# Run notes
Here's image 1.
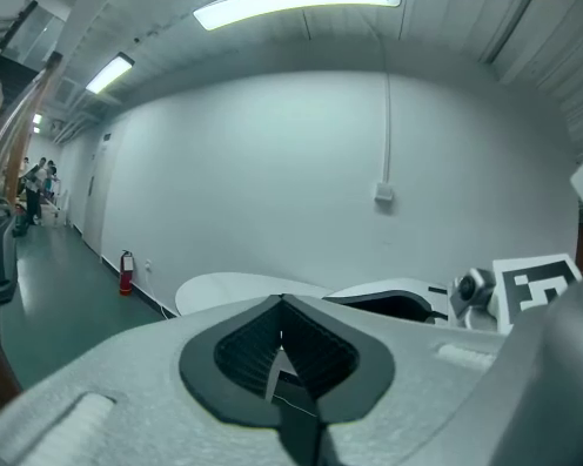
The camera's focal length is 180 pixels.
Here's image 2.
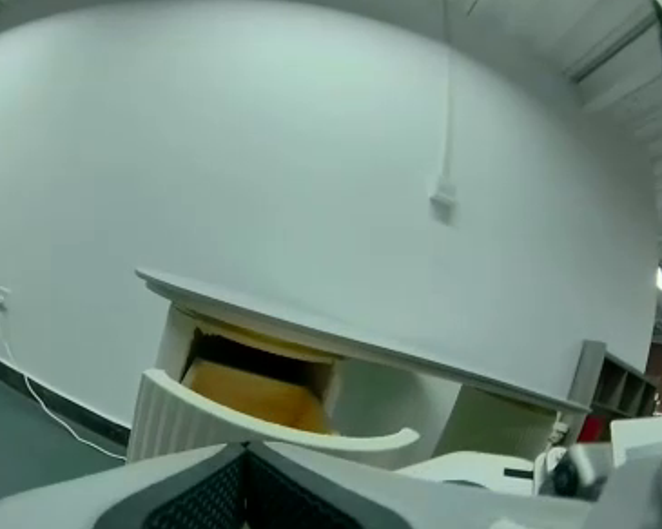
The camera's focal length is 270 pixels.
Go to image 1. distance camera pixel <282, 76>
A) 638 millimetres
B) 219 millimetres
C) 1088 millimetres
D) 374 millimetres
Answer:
C
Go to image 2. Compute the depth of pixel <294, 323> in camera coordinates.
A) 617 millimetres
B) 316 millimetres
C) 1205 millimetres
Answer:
B
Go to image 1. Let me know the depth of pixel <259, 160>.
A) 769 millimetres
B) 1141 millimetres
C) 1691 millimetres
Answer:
B
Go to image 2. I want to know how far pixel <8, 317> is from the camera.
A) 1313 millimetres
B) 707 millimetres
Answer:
B
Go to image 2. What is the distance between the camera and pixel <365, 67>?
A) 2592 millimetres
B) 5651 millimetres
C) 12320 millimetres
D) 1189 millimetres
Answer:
D
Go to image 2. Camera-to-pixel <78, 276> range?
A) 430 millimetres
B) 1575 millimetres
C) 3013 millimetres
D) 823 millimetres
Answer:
D
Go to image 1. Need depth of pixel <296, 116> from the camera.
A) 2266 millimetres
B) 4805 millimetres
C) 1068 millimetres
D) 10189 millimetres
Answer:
C
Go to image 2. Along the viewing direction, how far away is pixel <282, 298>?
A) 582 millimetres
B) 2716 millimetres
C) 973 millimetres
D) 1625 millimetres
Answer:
C
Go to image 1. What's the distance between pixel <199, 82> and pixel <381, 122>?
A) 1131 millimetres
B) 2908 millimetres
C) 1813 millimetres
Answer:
C
